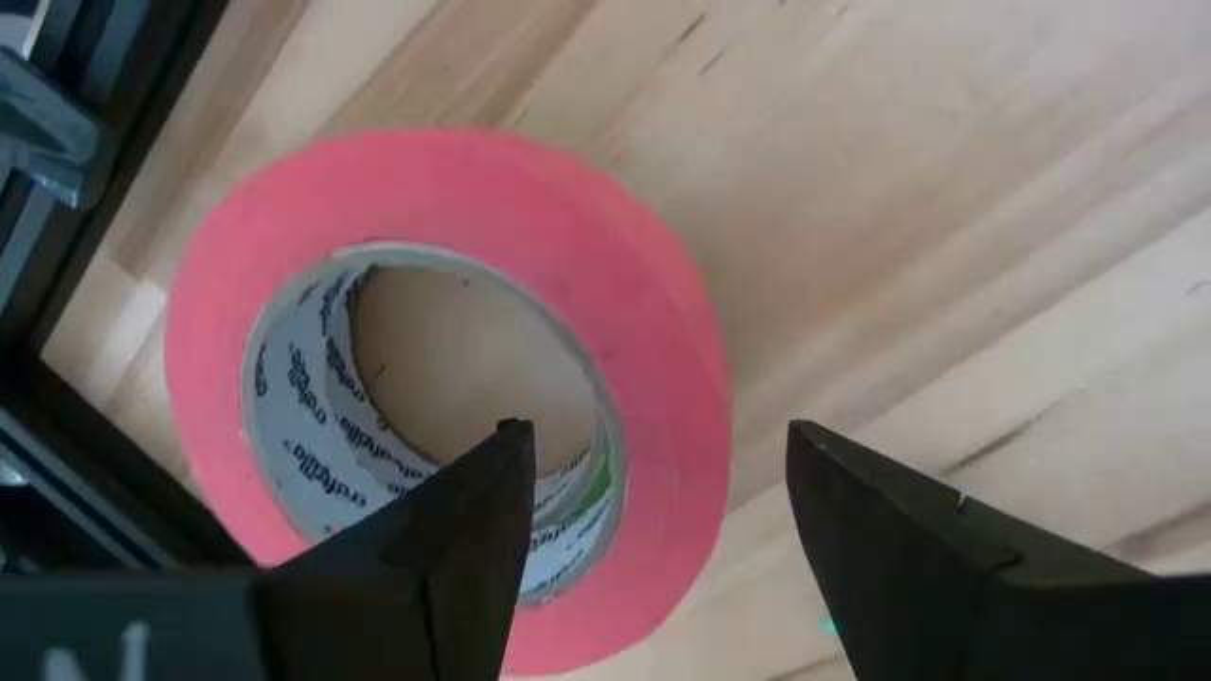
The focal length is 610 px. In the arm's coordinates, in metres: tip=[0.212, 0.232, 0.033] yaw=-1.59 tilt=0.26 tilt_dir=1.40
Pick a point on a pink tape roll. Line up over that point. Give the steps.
Pink tape roll: at (468, 192)
Where the gripper would land: (667, 453)
Error right in the image ≈ -0.033 m
Error up in the image ≈ 0.045 m
Image right, in the arm's axes = (cos(yaw), sin(yaw)) = (cos(-1.59), sin(-1.59)) = (-0.019, -1.000)
Image up, in the arm's axes = (-sin(yaw), cos(yaw)) = (1.000, -0.019)
Move = error right × image right + error up × image up = -0.033 × (-0.019, -1.000) + 0.045 × (1.000, -0.019) = (0.046, 0.032) m
Goal = tip + move = (0.212, 0.232) + (0.046, 0.032) = (0.258, 0.264) m
Distance to move = √(0.046² + 0.032²) = 0.056 m
Already lined up (within 0.02 m)? 0.056 ≥ 0.02, so no
